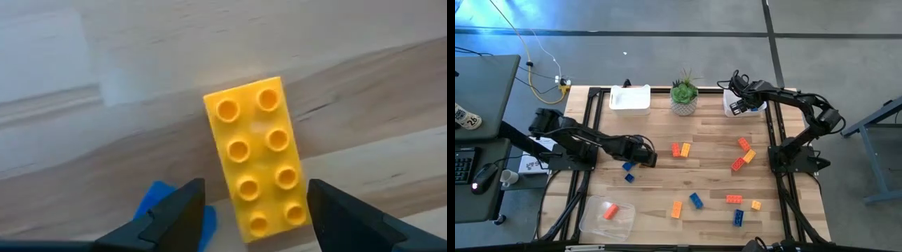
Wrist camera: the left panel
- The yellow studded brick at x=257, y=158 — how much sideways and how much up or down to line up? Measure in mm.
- 2 mm to the left, then 16 mm up
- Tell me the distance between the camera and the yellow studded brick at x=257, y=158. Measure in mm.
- 103 mm
